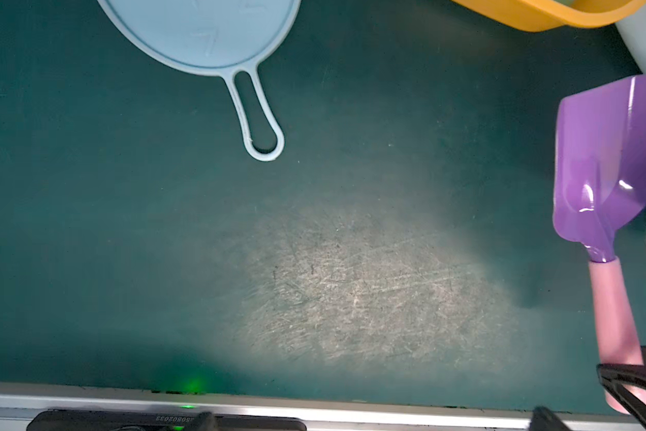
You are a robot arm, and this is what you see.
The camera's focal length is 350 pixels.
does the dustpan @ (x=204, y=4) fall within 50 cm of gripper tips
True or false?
true
